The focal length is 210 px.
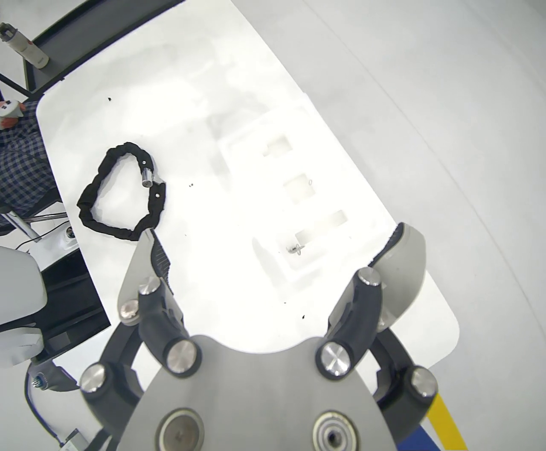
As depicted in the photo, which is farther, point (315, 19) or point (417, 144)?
point (315, 19)

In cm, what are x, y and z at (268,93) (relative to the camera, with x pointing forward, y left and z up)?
(43.5, -0.5, 26.3)

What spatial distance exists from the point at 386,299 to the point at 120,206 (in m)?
0.515

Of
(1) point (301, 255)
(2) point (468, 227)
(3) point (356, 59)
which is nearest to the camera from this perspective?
(1) point (301, 255)

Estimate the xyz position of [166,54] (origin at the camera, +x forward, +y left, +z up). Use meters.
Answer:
(0.477, 0.242, 0.393)

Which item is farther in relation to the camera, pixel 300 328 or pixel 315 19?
pixel 315 19

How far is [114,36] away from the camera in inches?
29.92

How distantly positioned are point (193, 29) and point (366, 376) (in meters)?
0.842

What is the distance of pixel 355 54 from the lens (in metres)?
1.069

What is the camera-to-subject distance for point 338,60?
42.32 inches

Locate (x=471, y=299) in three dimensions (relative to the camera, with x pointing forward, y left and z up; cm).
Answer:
(86.0, -95.7, -38.9)

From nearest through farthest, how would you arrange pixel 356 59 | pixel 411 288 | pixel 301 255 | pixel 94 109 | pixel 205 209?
1. pixel 411 288
2. pixel 301 255
3. pixel 205 209
4. pixel 94 109
5. pixel 356 59

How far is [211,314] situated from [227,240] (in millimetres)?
146

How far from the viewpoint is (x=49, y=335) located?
24.85 inches

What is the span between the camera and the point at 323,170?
0.378 metres

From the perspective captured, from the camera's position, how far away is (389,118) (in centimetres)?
100.9

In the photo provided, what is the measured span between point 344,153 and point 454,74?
4.156 feet

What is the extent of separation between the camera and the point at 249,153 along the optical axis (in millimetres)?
392

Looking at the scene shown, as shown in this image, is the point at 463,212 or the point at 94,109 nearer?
the point at 94,109

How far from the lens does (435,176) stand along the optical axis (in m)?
0.949

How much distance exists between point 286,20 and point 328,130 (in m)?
1.237

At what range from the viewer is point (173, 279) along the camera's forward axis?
408mm

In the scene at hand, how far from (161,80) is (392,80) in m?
1.155
